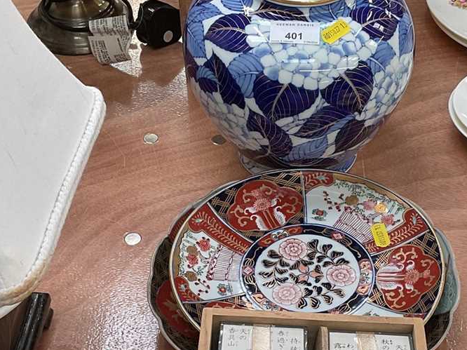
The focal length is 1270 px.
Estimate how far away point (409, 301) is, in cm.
92.1
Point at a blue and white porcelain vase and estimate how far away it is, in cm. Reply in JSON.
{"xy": [299, 55], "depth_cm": 92.3}
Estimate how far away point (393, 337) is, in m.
0.802
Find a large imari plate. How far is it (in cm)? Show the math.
Location: (189, 332)
Edges: (147, 294), (458, 301)
Size in the image = √((458 − 147)² + (301 − 294)²) = 311 px
Real size ≈ 22.8 cm
Distance = focal length × real size ÷ size in the image = 1270 × 22.8 ÷ 311 = 93.1 cm
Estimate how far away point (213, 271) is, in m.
0.935
